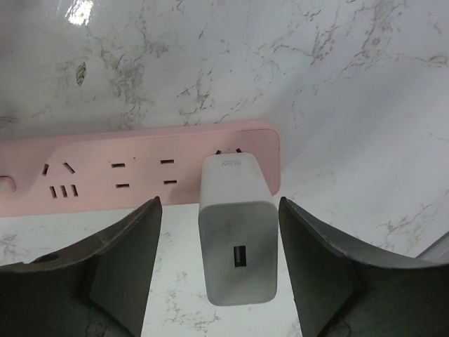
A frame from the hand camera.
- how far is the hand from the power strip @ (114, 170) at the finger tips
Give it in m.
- 0.064m
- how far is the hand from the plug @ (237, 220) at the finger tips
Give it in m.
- 0.042m
